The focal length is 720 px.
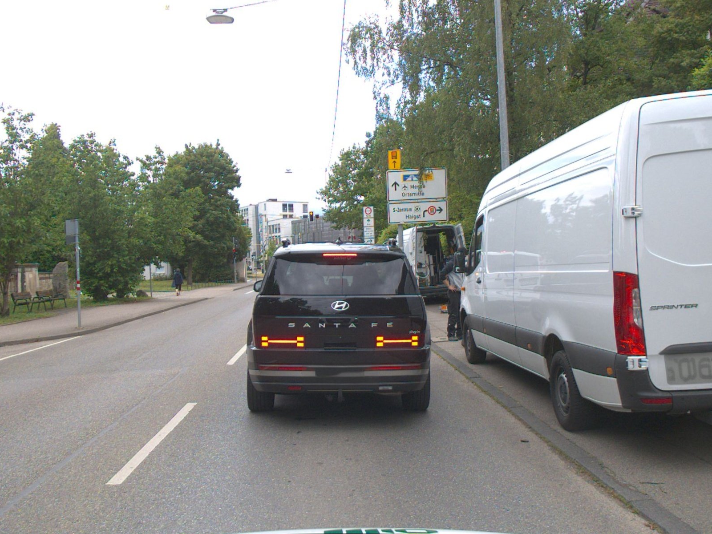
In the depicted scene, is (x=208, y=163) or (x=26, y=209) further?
(x=208, y=163)

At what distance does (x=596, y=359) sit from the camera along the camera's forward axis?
5.73 meters

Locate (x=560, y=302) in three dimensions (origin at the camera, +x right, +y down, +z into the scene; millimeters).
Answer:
(1858, 308, 6551)

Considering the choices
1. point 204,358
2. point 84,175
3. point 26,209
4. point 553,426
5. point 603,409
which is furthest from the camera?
point 84,175

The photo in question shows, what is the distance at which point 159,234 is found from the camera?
3601 centimetres

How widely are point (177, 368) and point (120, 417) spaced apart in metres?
3.65

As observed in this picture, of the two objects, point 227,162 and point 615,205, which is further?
point 227,162

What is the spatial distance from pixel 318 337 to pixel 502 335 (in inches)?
121

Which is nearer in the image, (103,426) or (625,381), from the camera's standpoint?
(625,381)

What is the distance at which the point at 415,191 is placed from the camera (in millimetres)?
24095

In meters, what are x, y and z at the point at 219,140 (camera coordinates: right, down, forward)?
(-11.82, -10.41, 62.01)

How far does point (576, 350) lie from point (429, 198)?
18109 mm

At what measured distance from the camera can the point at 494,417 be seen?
7.26m

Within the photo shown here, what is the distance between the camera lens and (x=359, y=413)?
7169mm

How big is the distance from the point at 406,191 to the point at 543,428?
1785 centimetres

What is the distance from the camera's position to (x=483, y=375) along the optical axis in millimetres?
9596

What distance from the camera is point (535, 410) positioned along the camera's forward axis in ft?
24.2

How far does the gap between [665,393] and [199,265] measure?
6975 centimetres

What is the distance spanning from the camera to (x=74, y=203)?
33.8 m

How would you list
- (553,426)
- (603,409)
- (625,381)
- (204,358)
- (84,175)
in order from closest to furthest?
(625,381), (603,409), (553,426), (204,358), (84,175)

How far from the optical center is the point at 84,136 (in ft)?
106

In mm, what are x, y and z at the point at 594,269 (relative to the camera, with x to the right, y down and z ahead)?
(1897, 21, 5747)

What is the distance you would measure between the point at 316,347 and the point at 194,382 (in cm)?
334
